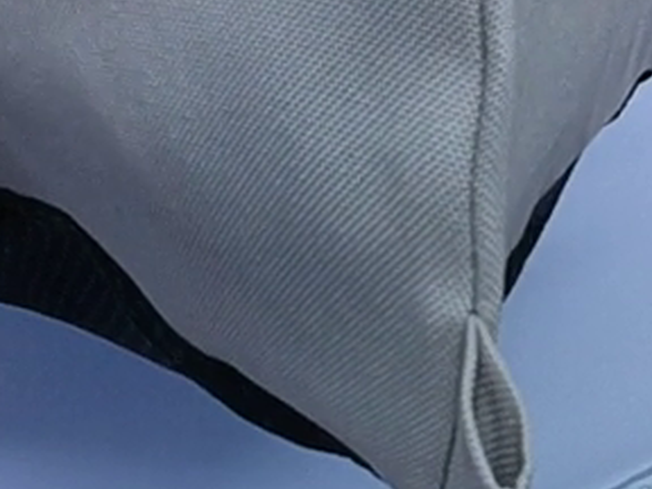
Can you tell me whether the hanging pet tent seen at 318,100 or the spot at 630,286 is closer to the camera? Between the hanging pet tent seen at 318,100 and the spot at 630,286, the one closer to the camera is the hanging pet tent seen at 318,100.
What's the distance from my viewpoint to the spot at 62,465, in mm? Measured from the camera, the spot at 62,465 is 568 mm away.
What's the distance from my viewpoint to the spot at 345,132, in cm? The spot at 345,132 appears at a camera distance of 8.7 cm.
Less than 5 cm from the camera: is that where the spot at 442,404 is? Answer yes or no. no
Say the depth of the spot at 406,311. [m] In this image, the depth of the spot at 406,311 is roughly 0.089 m.
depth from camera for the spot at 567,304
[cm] The spot at 567,304 is at a depth of 73.0 cm.
